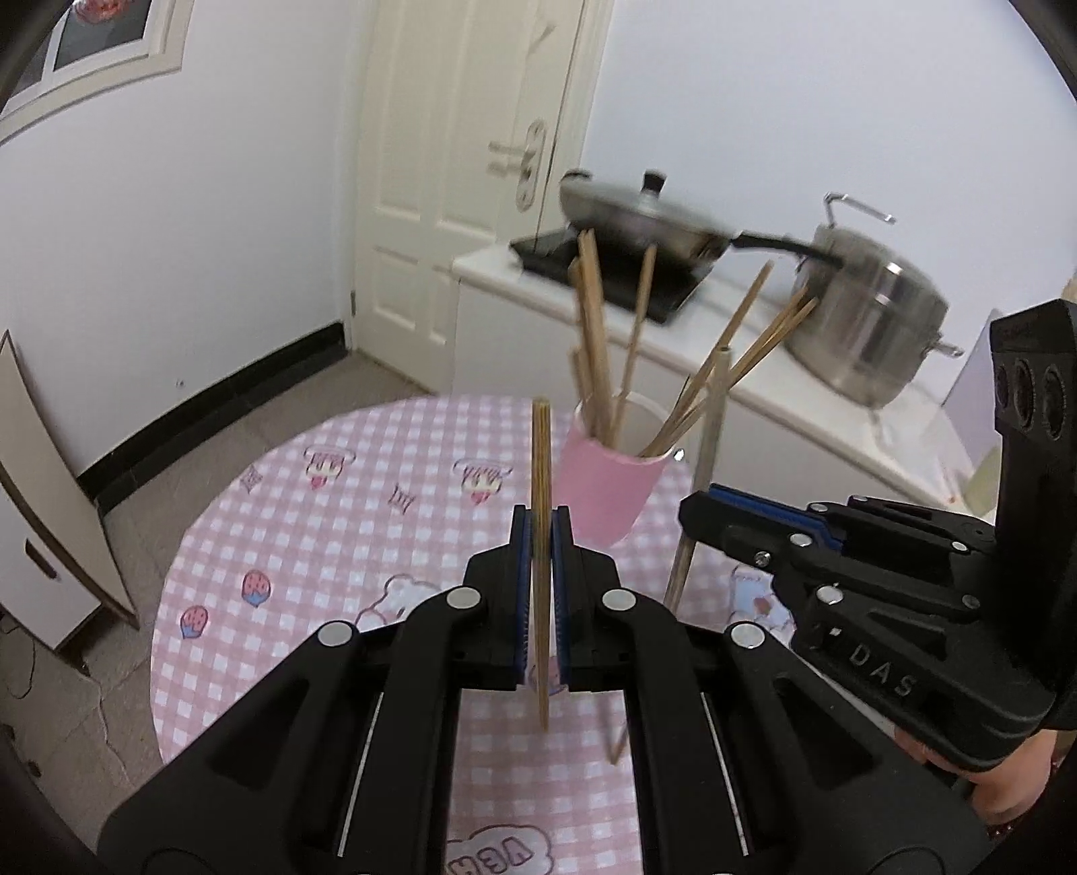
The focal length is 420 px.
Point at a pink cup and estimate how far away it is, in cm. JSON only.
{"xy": [604, 484], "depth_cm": 29.3}
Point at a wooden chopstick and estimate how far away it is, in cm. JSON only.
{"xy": [540, 408], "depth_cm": 14.1}
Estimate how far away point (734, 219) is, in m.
0.769
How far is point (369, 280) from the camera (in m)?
1.463
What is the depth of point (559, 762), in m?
0.196
